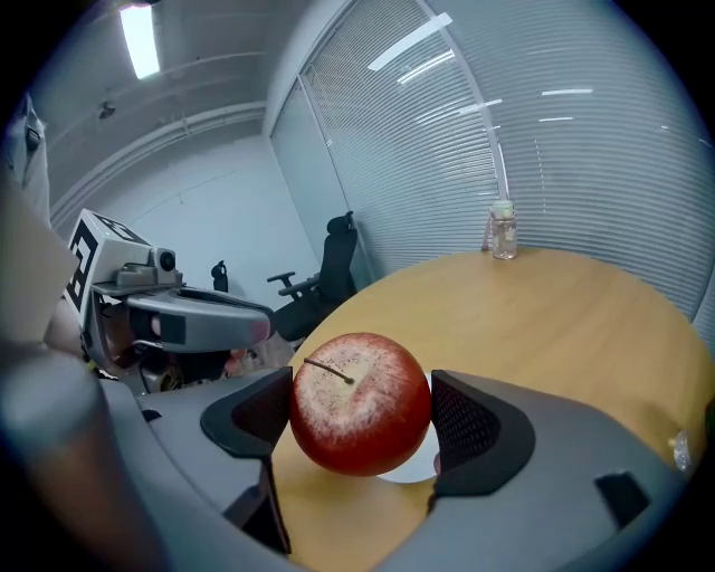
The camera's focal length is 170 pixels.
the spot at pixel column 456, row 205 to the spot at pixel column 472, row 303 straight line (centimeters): 59
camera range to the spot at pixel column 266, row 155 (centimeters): 165
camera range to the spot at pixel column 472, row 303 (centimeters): 33
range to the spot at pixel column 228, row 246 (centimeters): 169
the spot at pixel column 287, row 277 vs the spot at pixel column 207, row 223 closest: spot at pixel column 287, row 277
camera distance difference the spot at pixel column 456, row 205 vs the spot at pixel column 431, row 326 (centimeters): 37
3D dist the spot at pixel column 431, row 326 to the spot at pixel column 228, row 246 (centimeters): 225
